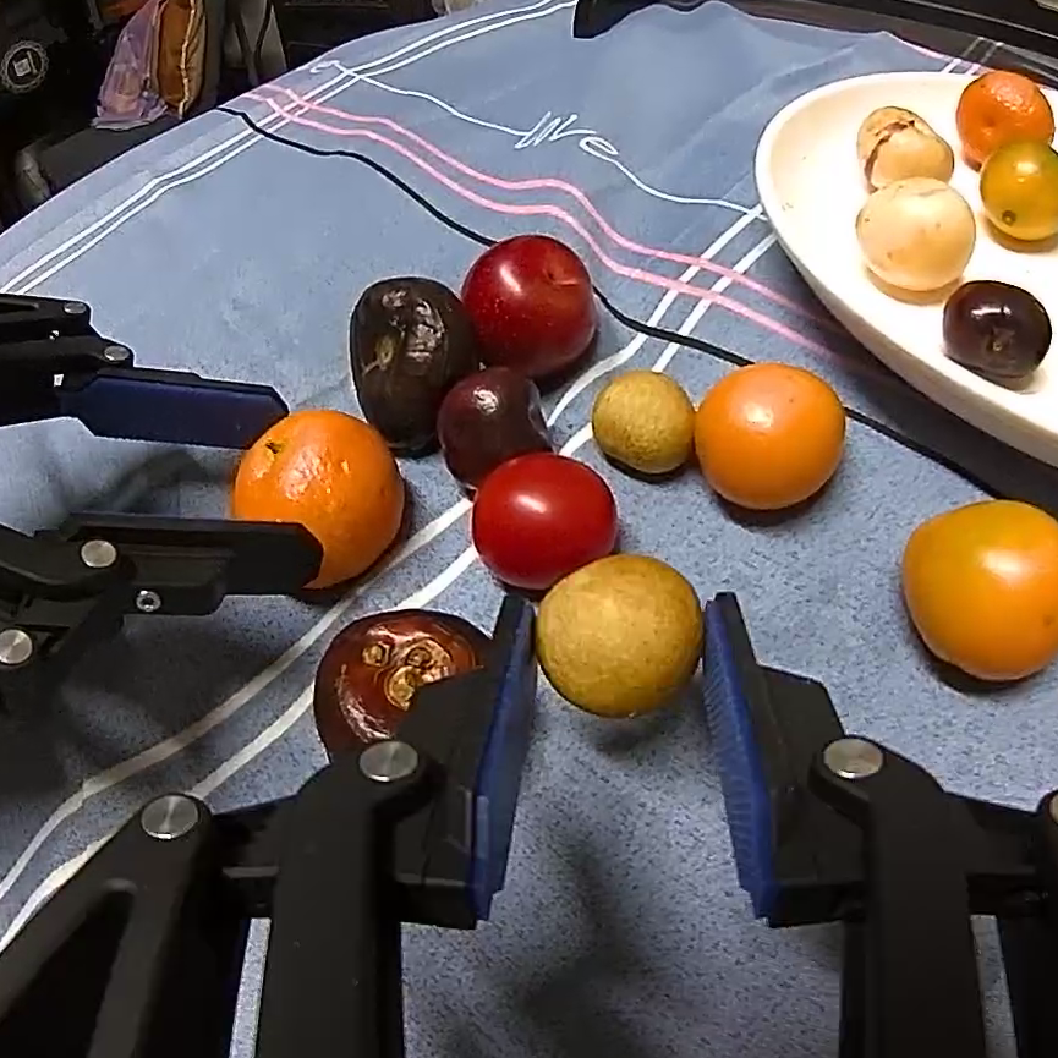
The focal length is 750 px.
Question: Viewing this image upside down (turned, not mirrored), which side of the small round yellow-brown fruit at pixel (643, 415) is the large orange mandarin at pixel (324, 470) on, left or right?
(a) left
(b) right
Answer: b

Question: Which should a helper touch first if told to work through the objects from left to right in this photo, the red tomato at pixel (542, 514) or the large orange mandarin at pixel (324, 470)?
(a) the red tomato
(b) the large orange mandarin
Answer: b

